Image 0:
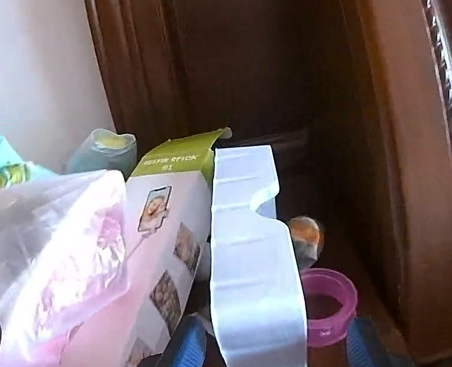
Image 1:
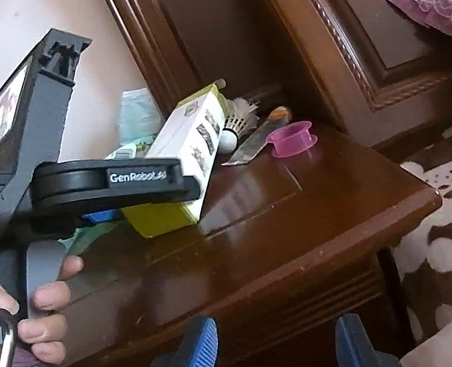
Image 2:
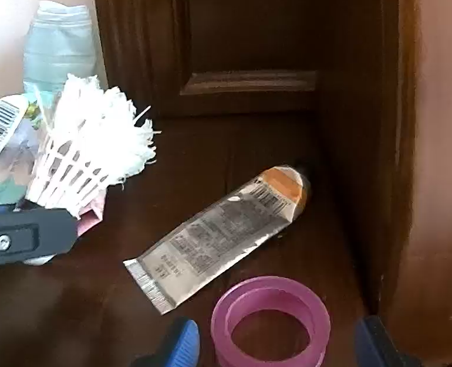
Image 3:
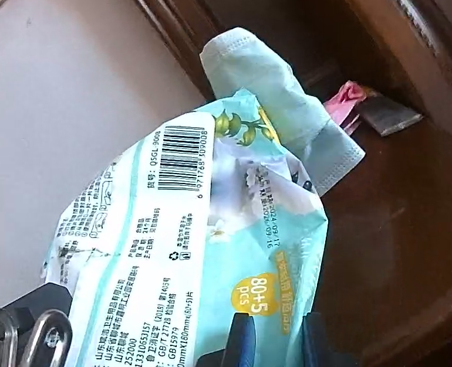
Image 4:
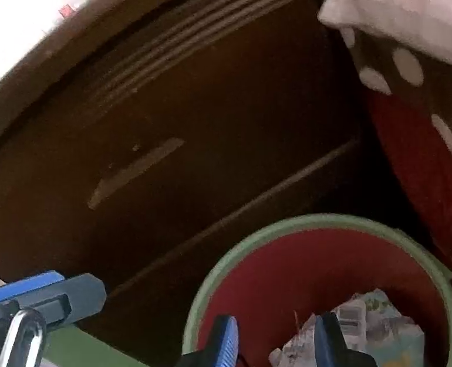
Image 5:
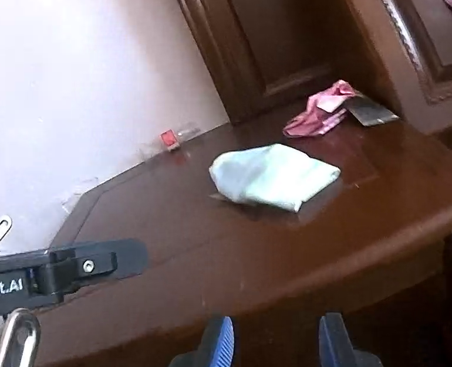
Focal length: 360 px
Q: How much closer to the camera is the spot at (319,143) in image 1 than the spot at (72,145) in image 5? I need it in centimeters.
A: 27.1 cm
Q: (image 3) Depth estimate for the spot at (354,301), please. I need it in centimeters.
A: 15.8 cm
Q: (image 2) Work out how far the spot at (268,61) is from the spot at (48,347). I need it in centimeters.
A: 25.2 cm
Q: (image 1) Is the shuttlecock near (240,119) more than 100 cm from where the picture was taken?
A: Nope
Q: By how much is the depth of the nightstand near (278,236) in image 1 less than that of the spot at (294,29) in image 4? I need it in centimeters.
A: 5.6 cm
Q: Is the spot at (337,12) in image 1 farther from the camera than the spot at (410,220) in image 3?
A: Yep
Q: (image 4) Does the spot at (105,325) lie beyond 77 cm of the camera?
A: Nope
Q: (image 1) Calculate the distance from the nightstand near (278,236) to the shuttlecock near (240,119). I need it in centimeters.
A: 24.1 cm
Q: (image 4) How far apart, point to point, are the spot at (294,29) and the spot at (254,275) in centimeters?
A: 24.4 cm
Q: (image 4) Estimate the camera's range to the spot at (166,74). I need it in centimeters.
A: 25.6 cm
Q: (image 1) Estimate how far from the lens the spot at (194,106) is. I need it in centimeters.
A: 37.2 cm
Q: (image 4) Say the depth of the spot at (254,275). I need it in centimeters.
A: 36.8 cm
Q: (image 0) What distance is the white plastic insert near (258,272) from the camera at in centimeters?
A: 11.6 cm
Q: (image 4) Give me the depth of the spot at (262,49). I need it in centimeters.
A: 26.3 cm
